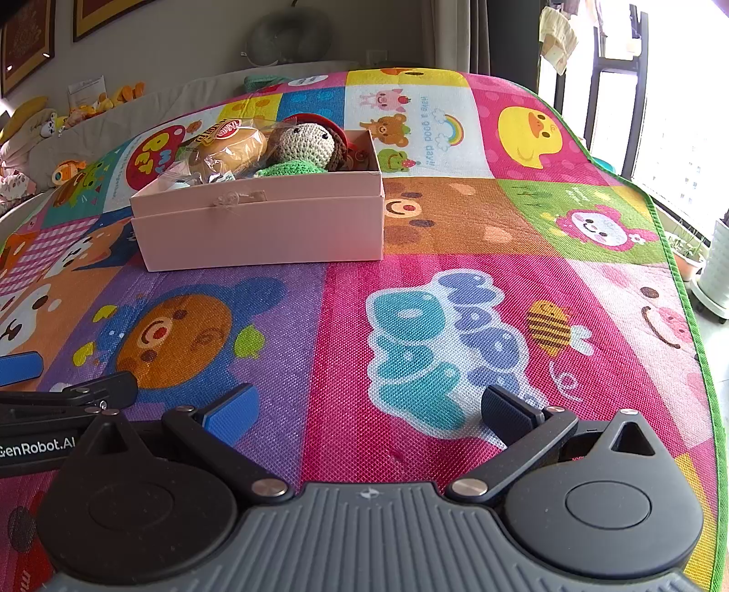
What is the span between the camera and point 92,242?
30.4 centimetres

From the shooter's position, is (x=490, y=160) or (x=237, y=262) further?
(x=490, y=160)

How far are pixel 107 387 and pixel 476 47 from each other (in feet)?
3.152

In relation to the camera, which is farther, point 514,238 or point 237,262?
point 514,238

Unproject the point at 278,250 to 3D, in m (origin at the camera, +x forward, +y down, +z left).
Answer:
(0.238, -0.041, 0.067)

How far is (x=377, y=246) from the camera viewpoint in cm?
24.0

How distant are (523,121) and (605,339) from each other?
1.343 ft

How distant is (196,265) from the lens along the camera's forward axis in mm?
240

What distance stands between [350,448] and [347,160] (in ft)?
0.824

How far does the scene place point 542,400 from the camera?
5.87 inches

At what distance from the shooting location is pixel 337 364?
17.1cm

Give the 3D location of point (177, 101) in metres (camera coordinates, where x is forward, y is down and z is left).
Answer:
(0.932, -0.761, 0.714)

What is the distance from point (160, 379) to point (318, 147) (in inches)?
8.55

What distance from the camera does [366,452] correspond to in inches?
5.21

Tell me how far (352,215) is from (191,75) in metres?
1.390

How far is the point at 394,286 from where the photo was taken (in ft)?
0.736

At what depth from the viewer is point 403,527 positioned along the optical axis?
0.046 metres

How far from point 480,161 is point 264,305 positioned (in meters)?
0.368

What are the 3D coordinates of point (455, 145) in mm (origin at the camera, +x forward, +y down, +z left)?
(425, -227, -118)

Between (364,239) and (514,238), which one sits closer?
(364,239)

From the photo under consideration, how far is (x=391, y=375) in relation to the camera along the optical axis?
0.166 m

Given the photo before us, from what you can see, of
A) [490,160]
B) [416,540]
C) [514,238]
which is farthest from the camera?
[490,160]

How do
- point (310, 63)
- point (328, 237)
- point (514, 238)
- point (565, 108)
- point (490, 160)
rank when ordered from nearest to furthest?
point (328, 237)
point (514, 238)
point (490, 160)
point (310, 63)
point (565, 108)
